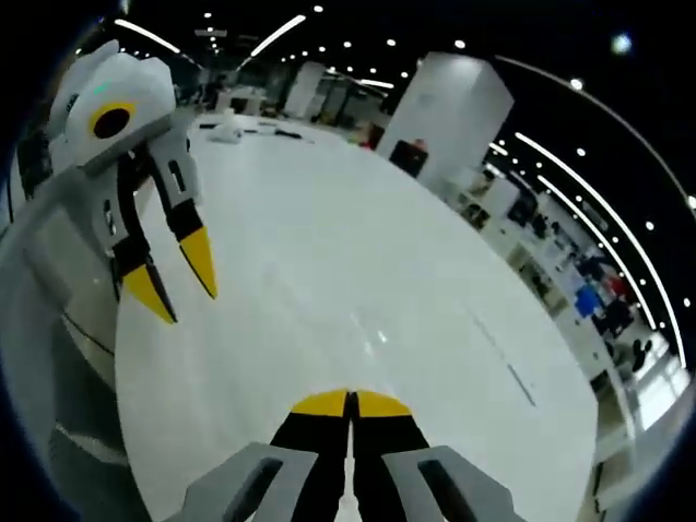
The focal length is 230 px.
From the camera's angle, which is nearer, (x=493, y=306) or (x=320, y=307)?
(x=320, y=307)

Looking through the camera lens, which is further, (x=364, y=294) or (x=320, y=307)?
(x=364, y=294)

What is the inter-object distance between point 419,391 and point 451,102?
8.993 ft

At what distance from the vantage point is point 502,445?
203 millimetres

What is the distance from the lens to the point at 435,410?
9.09 inches

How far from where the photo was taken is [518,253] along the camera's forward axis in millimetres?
1916

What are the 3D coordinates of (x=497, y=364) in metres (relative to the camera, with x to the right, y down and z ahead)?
(0.284, 0.190, 0.338)

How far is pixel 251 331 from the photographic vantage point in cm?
22.8

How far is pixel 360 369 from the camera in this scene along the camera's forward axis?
24.4 centimetres

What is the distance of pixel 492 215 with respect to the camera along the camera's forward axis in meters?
1.962

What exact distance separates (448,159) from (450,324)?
2.561m

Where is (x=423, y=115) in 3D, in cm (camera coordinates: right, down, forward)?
(84.8, -167.8, 215.9)

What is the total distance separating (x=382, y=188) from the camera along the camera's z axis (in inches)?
32.10

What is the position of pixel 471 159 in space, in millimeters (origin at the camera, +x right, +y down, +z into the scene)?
(1542, -1300, 2421)

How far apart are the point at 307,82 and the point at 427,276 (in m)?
5.272

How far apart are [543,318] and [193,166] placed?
103.1cm

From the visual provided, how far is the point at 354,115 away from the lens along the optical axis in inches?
175.73

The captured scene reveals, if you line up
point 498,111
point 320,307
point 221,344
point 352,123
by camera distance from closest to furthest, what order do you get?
point 221,344
point 320,307
point 498,111
point 352,123

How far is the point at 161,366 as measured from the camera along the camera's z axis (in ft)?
0.492

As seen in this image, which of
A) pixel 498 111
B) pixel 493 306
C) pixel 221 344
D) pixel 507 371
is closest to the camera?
pixel 221 344

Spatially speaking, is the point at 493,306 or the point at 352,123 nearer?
the point at 493,306

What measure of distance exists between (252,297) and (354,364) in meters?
0.144

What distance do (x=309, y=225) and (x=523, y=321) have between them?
64.7 centimetres
